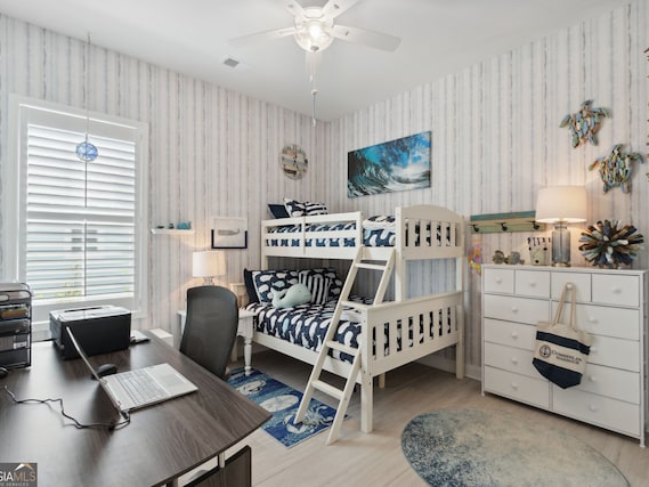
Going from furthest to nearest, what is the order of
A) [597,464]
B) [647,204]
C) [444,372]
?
[444,372] > [647,204] > [597,464]

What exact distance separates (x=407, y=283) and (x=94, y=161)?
3.03 metres

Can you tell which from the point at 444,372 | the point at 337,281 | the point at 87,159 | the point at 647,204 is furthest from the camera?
the point at 337,281

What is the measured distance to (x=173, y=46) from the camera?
274 cm

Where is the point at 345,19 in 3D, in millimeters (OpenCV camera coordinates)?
(145, -1571, 2396)

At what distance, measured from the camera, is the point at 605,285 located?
211 cm

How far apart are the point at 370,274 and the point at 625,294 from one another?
7.36ft

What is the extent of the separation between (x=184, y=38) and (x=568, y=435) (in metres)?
3.82

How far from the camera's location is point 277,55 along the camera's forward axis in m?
2.85

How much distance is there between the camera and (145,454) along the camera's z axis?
812mm

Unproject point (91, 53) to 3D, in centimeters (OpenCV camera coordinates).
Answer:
(-183, -150, 271)

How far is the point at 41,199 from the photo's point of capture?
252cm

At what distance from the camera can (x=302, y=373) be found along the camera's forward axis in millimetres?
3111

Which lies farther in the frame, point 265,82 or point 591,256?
point 265,82

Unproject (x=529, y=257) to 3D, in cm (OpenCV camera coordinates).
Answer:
(157, 10, 258)

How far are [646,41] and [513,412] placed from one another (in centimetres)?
261

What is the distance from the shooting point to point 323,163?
4.37 m

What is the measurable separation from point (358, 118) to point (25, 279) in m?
3.46

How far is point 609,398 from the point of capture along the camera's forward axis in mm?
2073

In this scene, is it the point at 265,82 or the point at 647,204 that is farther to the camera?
the point at 265,82

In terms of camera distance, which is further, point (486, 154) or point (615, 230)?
point (486, 154)

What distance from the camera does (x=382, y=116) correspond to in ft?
12.4

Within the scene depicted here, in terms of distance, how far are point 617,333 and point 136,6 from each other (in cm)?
370
